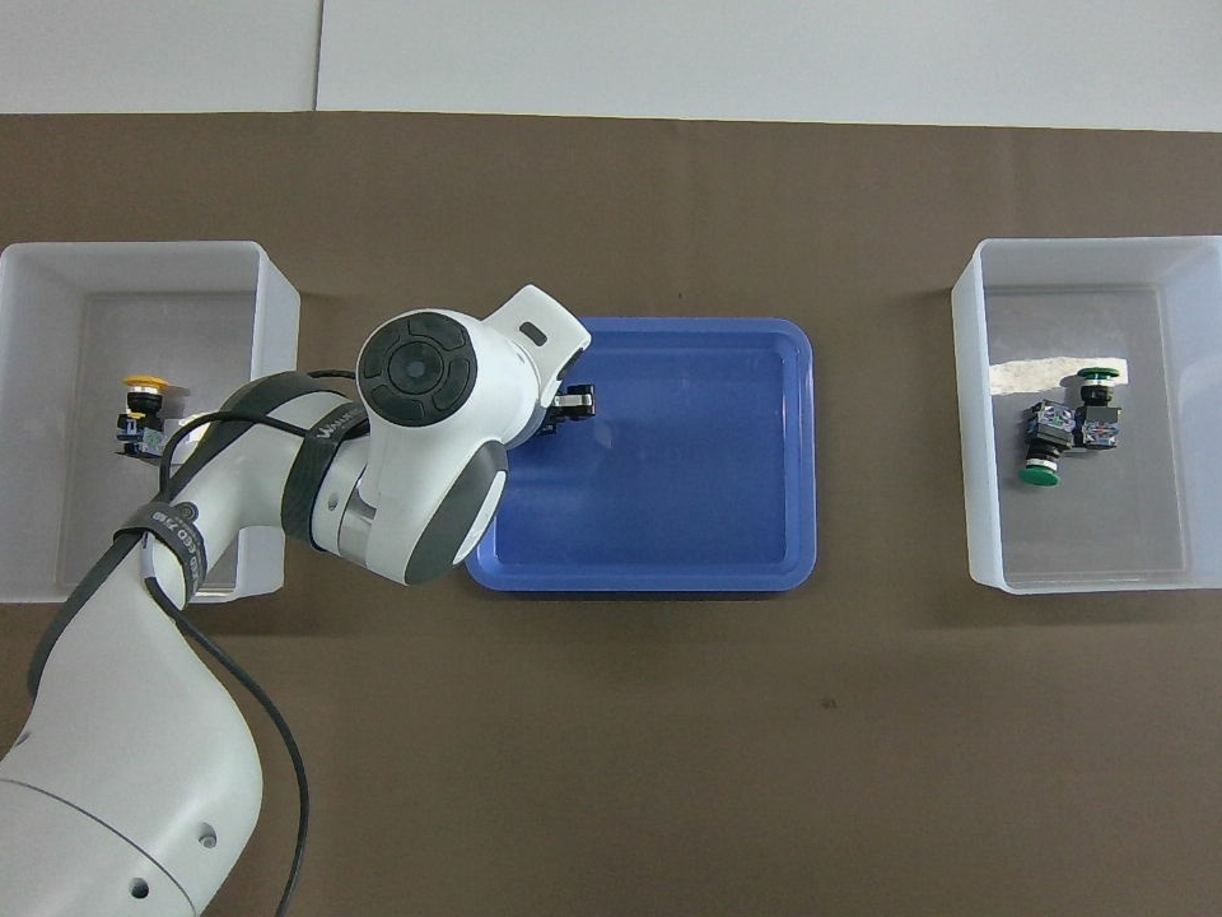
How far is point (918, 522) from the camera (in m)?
0.880
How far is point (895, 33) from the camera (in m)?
0.952
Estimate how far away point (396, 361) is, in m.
0.523
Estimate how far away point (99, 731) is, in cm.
38.4
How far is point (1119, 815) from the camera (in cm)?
83.9
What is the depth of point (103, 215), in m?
0.921
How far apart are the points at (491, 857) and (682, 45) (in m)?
0.853
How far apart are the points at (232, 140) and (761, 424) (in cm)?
63.7
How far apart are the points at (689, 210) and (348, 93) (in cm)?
38.6
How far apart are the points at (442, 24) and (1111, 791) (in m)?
1.043
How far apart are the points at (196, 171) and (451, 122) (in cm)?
27.4
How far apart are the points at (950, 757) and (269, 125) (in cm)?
95.3
